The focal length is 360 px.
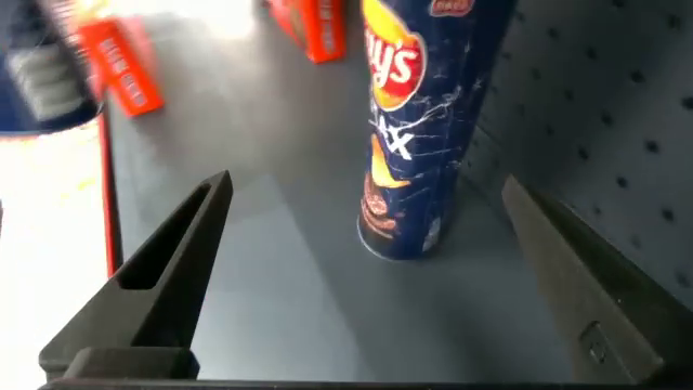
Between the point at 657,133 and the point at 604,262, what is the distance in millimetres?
133

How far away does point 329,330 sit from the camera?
249 millimetres

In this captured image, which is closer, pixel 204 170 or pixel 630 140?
pixel 630 140

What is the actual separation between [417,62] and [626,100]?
4.61 inches

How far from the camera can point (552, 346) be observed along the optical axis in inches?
9.19

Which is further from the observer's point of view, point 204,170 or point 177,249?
point 204,170

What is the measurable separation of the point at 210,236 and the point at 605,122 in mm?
209

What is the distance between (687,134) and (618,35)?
5.6 cm

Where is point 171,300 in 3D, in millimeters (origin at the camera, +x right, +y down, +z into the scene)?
(-39, 24, 79)

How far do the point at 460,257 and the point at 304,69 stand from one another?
12.29 inches

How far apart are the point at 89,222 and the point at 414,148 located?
0.30 metres

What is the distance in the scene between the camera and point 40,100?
197mm

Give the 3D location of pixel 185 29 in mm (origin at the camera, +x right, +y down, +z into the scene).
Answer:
(-241, -251, 535)

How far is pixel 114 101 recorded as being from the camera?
1.395 ft

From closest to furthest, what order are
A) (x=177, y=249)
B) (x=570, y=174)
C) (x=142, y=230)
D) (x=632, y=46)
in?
(x=177, y=249)
(x=632, y=46)
(x=570, y=174)
(x=142, y=230)

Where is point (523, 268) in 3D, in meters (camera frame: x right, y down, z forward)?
(0.137, 0.056, 0.269)

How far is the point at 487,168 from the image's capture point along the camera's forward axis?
0.30 meters

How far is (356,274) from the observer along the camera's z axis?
27.6 cm

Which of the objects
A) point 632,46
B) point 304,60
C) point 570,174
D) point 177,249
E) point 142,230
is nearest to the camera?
point 177,249

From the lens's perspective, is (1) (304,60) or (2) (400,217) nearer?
(2) (400,217)

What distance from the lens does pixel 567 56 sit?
198 millimetres

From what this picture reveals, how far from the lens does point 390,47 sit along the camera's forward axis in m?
0.15

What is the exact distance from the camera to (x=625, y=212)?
0.662ft
